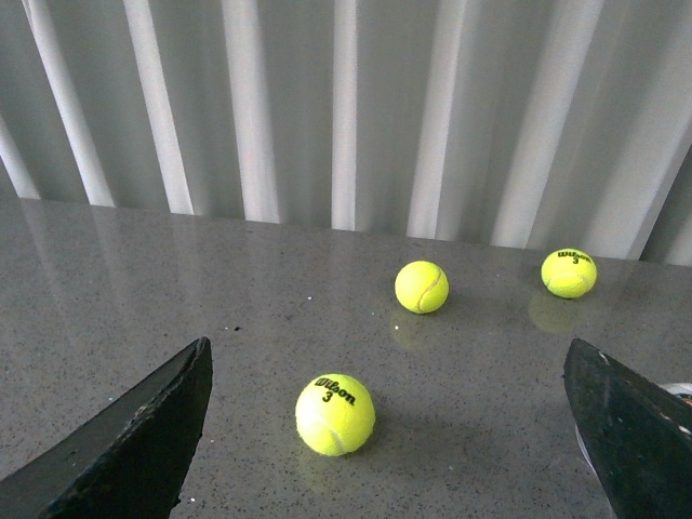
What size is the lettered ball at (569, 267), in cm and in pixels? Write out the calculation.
Real span ≈ 6.7 cm
Opposite edges: (569, 249), (569, 297)
Apparent span = 297 - 249 = 48 px
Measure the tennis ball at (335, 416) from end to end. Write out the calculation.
Real span ≈ 6.5 cm
Opposite edges: (335, 374), (335, 455)
Apparent span = 455 - 374 = 81 px
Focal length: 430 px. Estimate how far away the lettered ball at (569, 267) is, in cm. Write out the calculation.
Distance = focal length * real span / apparent span = 430 * 6.7 / 48 = 60.0 cm
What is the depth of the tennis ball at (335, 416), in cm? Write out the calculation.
Distance = focal length * real span / apparent span = 430 * 6.5 / 81 = 34.5 cm
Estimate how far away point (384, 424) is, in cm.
40.5
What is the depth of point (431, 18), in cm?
56.3
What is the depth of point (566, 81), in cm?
57.4
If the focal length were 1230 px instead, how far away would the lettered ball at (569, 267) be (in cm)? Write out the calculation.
Distance = focal length * real span / apparent span = 1230 * 6.7 / 48 = 171.7 cm
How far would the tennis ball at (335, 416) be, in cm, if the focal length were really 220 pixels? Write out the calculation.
Distance = focal length * real span / apparent span = 220 * 6.5 / 81 = 17.7 cm
